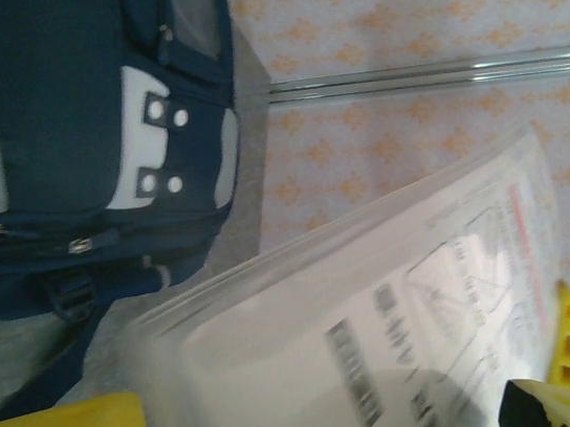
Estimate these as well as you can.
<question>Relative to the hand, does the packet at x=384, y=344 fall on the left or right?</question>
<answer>right</answer>
